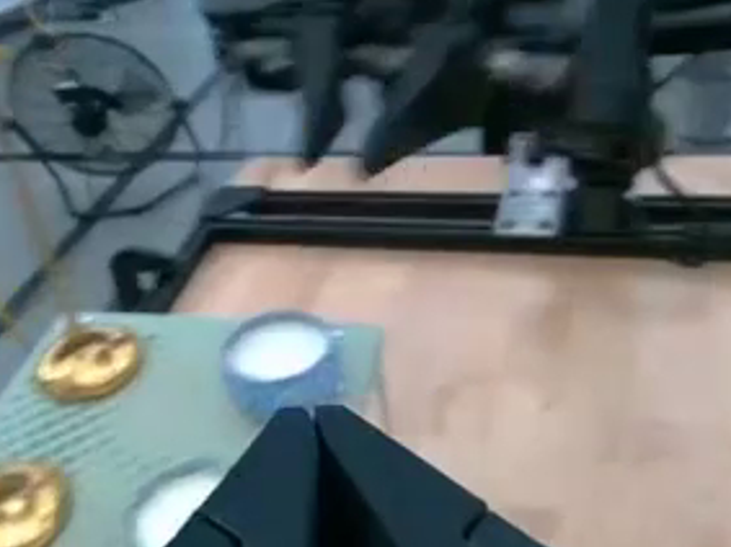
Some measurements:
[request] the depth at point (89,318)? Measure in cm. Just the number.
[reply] 53.1
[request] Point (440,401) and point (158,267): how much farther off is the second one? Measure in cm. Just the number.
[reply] 14.9
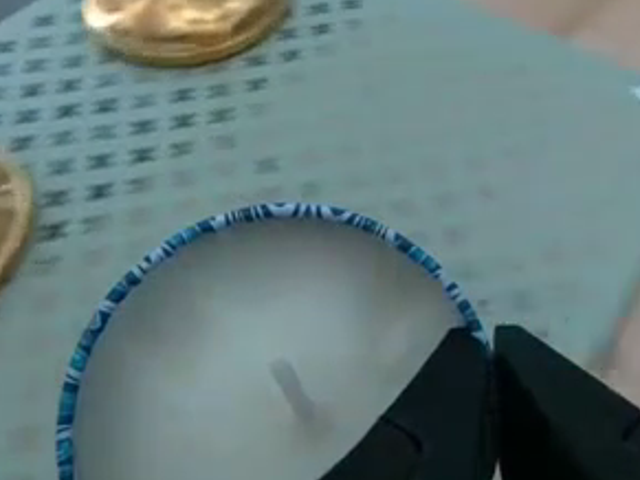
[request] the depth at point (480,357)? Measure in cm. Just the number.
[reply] 9.2
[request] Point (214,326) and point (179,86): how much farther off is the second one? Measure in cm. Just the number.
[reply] 10.2
